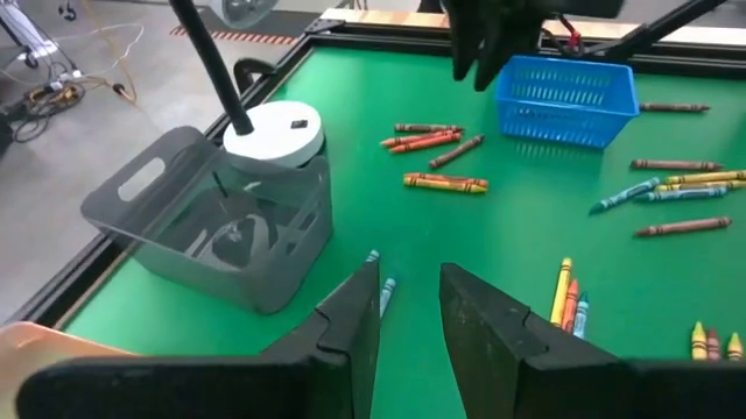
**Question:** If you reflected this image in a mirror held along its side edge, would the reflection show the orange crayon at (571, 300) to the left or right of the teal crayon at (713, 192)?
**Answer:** Right

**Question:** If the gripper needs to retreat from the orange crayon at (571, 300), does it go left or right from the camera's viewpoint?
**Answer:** Left

